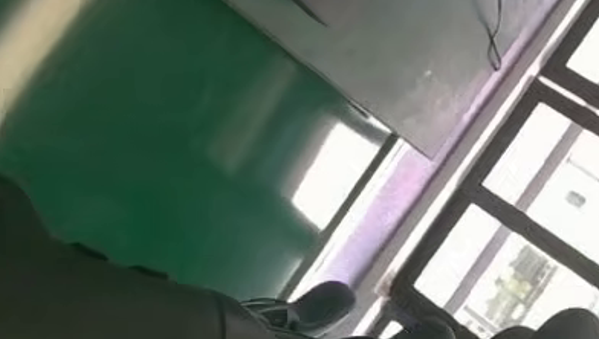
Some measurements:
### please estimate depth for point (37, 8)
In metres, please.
0.349 m

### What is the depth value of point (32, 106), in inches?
15.1 in

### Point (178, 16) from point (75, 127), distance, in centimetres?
8.7 cm

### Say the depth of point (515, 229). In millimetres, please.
2253 mm

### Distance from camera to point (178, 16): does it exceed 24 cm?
Yes

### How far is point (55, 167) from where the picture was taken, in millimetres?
418 mm

